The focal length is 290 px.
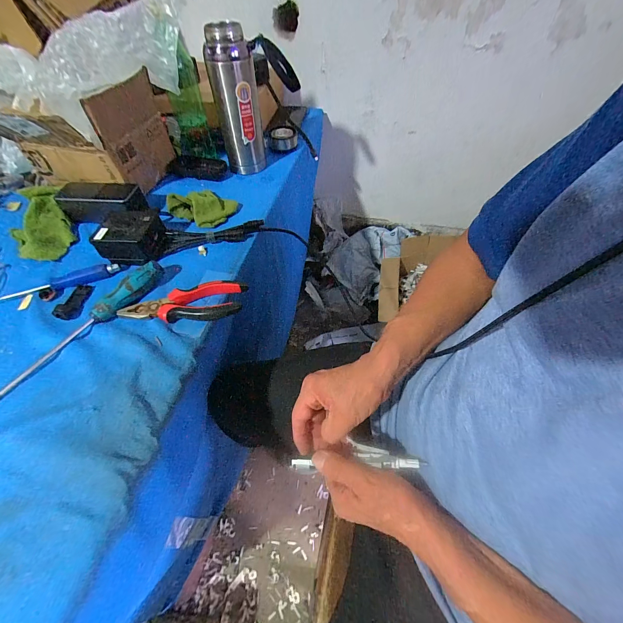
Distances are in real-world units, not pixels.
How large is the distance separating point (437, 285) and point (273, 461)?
0.735m

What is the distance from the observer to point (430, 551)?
247mm

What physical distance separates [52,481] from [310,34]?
96.6 centimetres

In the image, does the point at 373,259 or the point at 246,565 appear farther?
the point at 373,259

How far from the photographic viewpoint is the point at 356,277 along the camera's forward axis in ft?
3.453

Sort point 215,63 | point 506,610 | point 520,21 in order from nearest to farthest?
point 506,610 < point 215,63 < point 520,21

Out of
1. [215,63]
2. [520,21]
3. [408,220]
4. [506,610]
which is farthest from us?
[408,220]

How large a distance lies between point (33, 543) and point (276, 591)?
25.81 inches

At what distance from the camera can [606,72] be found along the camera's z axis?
627 millimetres

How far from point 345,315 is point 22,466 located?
881 mm

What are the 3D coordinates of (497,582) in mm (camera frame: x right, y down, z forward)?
(147, 215, 231)

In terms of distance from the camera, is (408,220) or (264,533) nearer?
(264,533)

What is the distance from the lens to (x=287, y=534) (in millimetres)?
753

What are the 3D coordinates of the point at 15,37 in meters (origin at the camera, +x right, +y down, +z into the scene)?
(-0.566, -0.524, 0.556)

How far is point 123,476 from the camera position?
280mm

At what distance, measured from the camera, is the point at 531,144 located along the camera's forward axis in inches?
29.81

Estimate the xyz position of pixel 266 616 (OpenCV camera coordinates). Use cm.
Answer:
(-10.3, 69.9, 66.6)

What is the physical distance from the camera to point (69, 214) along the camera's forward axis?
503 mm

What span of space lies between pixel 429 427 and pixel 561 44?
85.5 centimetres

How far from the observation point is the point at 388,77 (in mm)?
703

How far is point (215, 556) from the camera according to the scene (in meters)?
0.725

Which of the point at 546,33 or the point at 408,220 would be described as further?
the point at 408,220

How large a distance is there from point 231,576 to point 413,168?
1.205 meters
